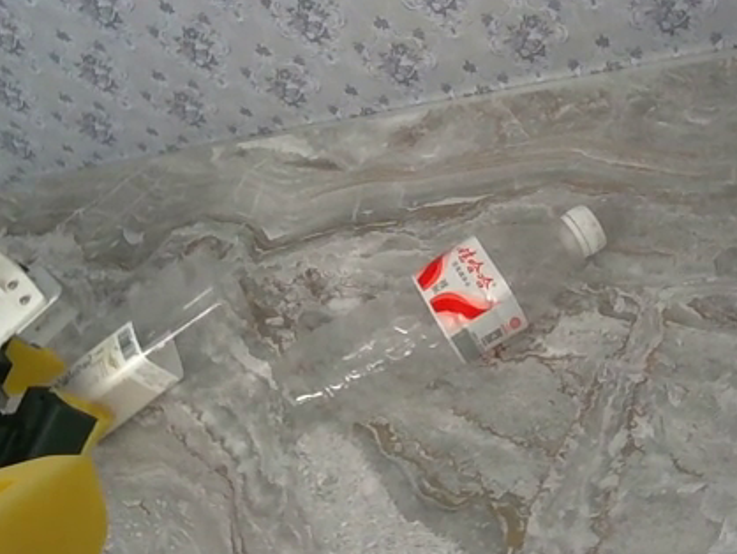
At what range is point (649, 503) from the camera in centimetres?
36.9

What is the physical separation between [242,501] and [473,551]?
162 mm

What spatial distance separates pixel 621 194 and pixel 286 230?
10.92 inches

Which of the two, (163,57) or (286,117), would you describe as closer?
(163,57)

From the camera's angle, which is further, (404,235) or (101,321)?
(101,321)

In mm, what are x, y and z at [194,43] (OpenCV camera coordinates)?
(-155, -210, 618)

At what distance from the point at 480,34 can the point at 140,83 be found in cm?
33.5

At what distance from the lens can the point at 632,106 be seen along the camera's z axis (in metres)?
0.515

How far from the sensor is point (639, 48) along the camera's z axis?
0.542m

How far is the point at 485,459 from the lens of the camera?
0.420m

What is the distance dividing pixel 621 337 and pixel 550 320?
4.7cm

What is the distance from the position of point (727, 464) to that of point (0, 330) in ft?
1.444

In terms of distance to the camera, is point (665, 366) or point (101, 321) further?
point (101, 321)

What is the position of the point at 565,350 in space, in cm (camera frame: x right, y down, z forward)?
(12.6, 4.7, 43.4)

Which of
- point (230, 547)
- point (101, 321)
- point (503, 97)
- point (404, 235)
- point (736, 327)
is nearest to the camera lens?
point (736, 327)

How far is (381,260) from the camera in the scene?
0.535 m

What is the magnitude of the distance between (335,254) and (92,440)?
218 millimetres

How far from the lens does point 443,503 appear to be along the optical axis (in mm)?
417

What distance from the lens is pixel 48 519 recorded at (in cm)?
9.0

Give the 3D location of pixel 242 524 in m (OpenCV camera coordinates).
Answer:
(-0.080, 0.159, 0.466)

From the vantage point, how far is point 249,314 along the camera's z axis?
56.1 centimetres

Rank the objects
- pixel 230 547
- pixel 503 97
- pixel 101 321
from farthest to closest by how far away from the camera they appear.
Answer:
pixel 101 321
pixel 503 97
pixel 230 547

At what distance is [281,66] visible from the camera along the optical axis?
2.055 ft
